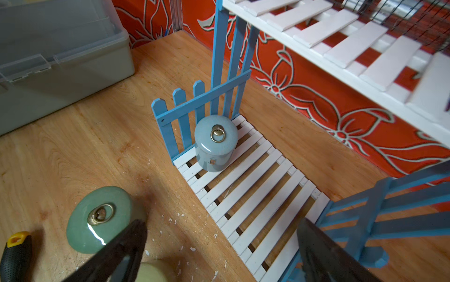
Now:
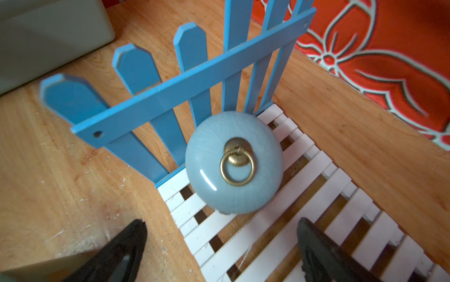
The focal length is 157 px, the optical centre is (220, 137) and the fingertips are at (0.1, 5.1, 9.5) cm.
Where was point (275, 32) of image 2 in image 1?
[233, 80]
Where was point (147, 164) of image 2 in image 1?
[171, 143]
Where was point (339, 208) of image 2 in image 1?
[274, 168]
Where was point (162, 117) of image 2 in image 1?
[183, 117]
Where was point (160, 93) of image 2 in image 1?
[186, 105]
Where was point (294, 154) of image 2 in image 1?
[251, 142]
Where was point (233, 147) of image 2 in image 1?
[215, 128]
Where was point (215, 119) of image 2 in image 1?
[207, 117]
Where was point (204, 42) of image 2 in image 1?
[203, 87]
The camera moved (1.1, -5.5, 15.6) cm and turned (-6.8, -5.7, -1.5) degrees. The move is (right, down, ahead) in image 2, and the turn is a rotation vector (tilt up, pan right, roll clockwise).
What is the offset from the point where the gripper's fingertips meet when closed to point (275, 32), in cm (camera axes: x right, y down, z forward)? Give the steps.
In image 1: (233, 80)
Lens distortion: small, but non-square pixels can throw off triangulation
Depth ~ 13.4 cm
Right of the camera ~ 4.7 cm
Down from the camera ~ -8.4 cm
Offset = (right, down, depth) - fingertips = (4.7, -8.4, 13.4) - (0.1, 5.1, 9.5) = (4.6, -13.5, 3.9) cm
Between the fingers? no
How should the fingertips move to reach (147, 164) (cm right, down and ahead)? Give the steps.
In image 1: (171, 143)
Lens distortion: small
Corrected for the turn = (171, 143) rotated by (6.8, 5.7, 1.5) degrees = (188, 123)
Shift in x = 188 - 147 = 41 px
Pixels from centre = 188 - 220 = -32 px
Depth = (focal length * move right - pixels from centre * move ahead) / shift = (157 * 1.1 - (-32) * 15.6) / 41 = (172.7 - (-499.2)) / 41 = 671.9 / 41 = 16.4 cm
Right of the camera ~ -7.6 cm
Down from the camera ~ 2.6 cm
Offset = (right, down, depth) - fingertips = (-7.6, 2.6, 16.4) - (0.1, 5.1, 9.5) = (-7.7, -2.5, 6.9) cm
Between the fingers? no
